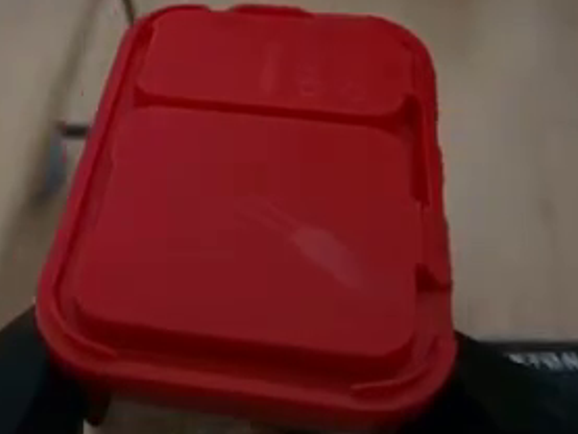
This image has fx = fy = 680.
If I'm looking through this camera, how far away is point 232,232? Estimated at 7.9 centimeters.
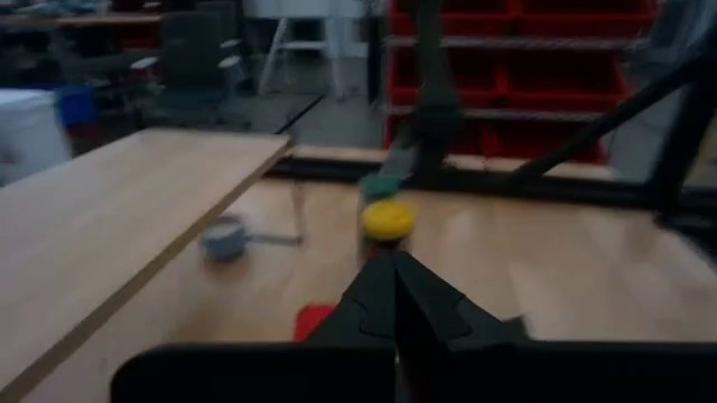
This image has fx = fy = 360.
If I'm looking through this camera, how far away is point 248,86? Estimated at 463.5 centimeters.
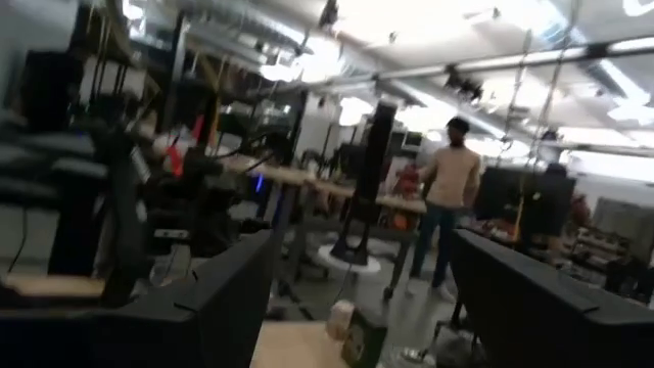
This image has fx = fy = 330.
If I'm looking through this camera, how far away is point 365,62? Estimated at 507.2 centimeters.
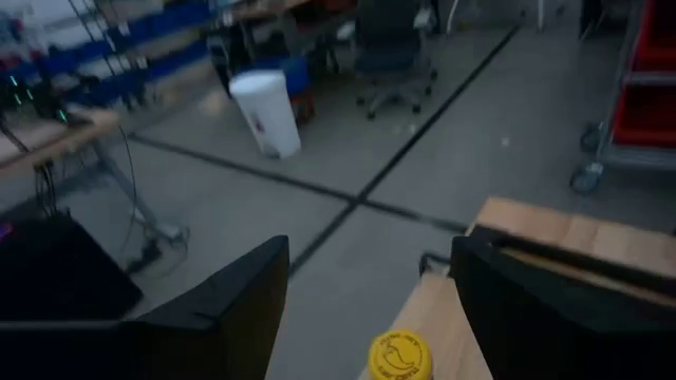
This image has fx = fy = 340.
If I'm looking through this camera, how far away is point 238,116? Estimated at 371.3 centimeters.
